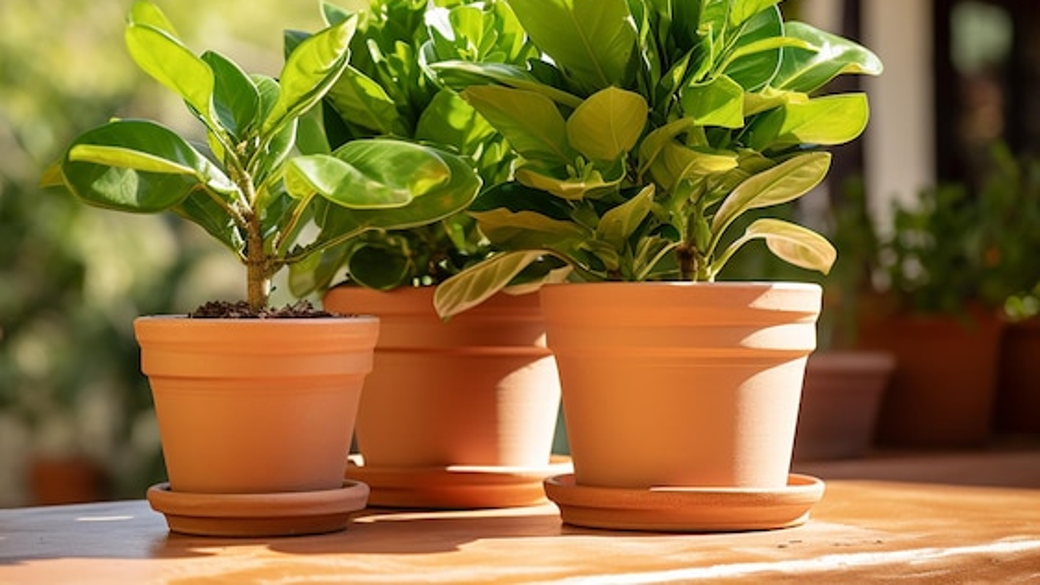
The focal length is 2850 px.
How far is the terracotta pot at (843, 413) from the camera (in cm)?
273.8
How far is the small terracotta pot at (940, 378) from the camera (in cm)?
299.4
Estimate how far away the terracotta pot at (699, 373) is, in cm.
181.9
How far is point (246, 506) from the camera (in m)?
1.77
